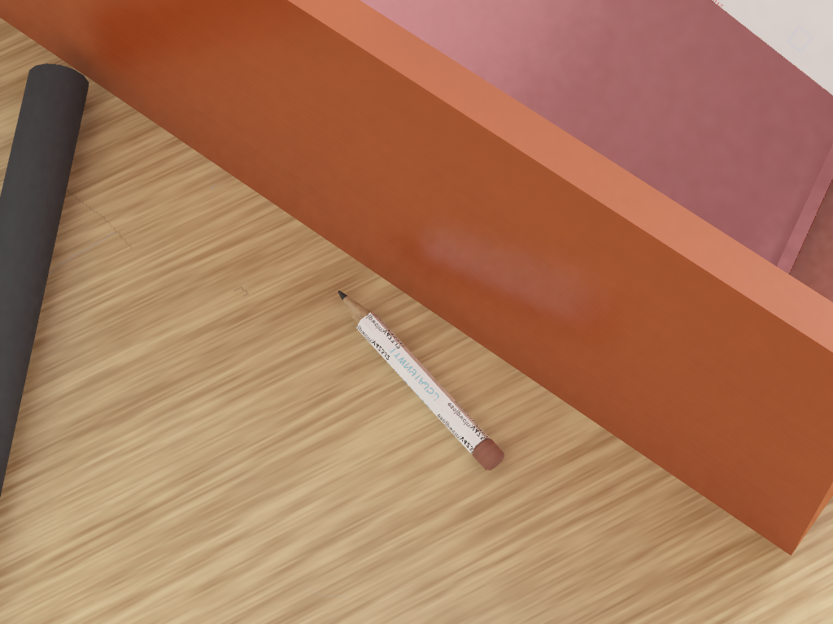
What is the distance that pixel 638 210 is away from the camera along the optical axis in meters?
0.607

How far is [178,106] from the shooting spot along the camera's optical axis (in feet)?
2.562

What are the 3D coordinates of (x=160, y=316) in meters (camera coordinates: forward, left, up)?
(0.779, 0.101, -0.002)

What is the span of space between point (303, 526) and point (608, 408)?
4.82 inches

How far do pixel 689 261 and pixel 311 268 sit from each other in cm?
22.4

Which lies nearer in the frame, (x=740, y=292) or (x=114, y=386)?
(x=740, y=292)

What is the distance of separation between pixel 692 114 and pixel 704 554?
0.605 ft

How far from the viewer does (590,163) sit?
0.613 metres

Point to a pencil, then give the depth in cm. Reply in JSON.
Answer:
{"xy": [425, 385], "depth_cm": 75.7}

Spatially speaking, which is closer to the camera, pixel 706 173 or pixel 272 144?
pixel 272 144

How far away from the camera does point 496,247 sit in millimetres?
688

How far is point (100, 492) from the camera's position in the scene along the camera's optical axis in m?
0.750

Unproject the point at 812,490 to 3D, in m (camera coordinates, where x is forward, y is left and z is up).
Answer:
(0.677, -0.135, -0.061)

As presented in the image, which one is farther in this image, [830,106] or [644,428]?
[830,106]

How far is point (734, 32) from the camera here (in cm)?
82.3

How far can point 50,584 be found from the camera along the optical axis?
2.413 feet

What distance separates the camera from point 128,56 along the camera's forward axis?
0.773 m

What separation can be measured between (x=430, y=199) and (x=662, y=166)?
0.471 ft
